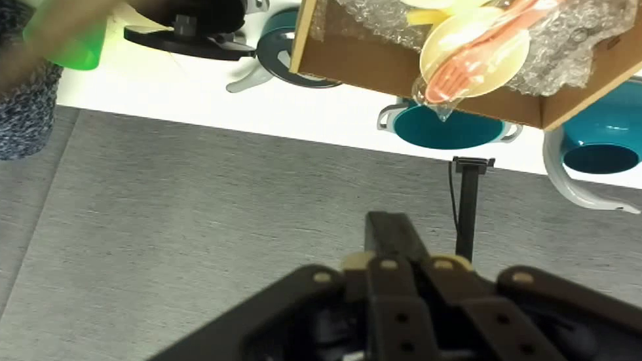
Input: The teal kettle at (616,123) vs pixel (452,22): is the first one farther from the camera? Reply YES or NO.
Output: YES
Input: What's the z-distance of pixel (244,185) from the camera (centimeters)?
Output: The depth is 106.9 centimeters.
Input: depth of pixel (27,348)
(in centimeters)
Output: Its depth is about 96.5 centimeters.
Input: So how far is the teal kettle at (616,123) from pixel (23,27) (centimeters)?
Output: Straight line: 66.6 centimeters.
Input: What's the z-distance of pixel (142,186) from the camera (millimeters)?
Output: I'd say 1080 millimeters.
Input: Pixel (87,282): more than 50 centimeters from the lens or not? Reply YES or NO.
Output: YES
